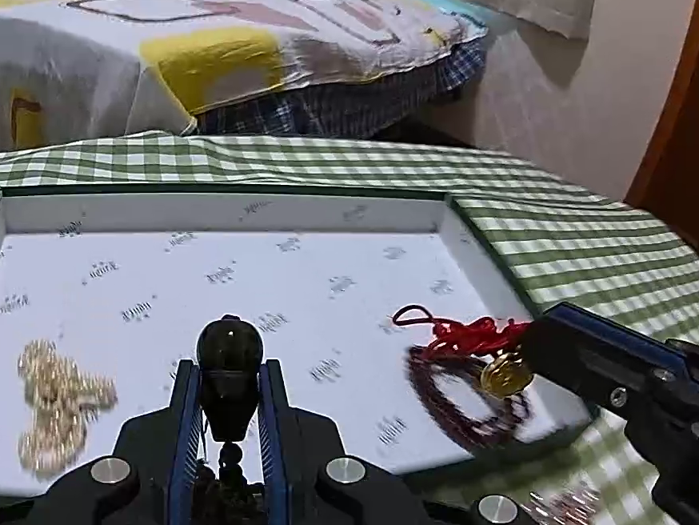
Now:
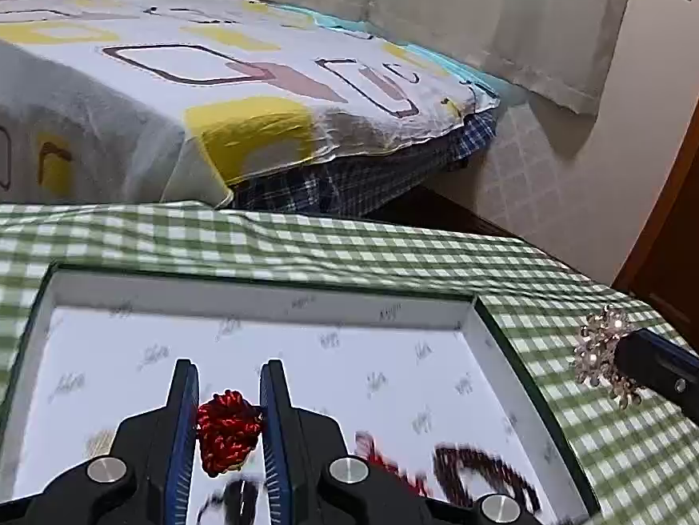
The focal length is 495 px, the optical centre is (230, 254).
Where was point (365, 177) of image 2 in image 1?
[348, 106]
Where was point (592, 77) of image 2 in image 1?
[579, 0]
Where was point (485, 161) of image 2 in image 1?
[479, 92]
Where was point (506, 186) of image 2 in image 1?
[502, 115]
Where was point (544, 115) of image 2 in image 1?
[533, 42]
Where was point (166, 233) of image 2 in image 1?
[125, 160]
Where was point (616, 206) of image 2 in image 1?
[615, 130]
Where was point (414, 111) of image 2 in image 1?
[395, 40]
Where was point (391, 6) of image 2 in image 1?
out of view
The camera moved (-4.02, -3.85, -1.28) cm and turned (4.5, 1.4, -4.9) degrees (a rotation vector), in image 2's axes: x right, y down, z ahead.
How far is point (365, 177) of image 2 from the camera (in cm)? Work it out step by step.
Same point in image 1: (348, 106)
Lens distortion: too large to triangulate
Estimated depth: about 88.3 cm
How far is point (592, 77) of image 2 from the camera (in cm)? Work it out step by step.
Same point in image 1: (579, 0)
Lens distortion: too large to triangulate
Estimated depth: about 118.0 cm
